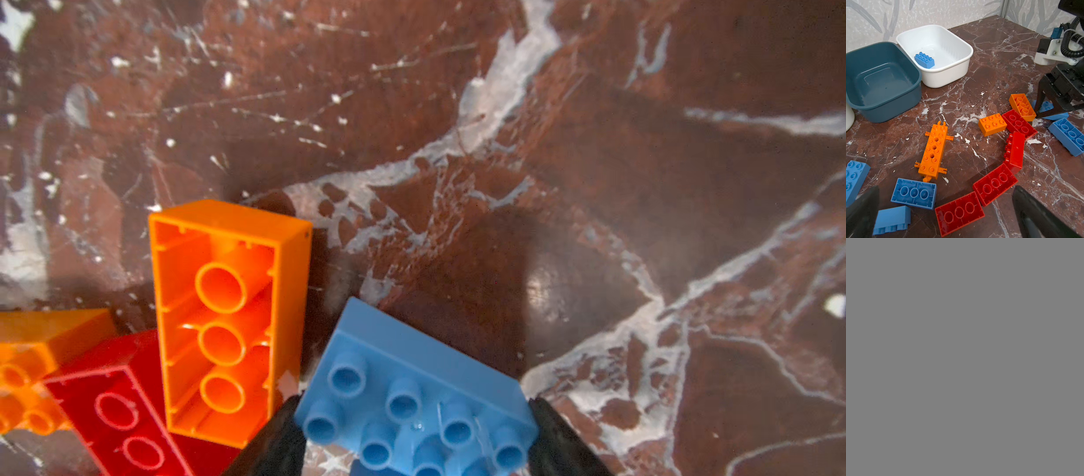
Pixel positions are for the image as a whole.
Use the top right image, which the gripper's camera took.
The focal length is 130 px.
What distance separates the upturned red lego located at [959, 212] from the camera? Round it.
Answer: roughly 19 cm
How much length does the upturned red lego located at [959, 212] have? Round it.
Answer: roughly 6 cm
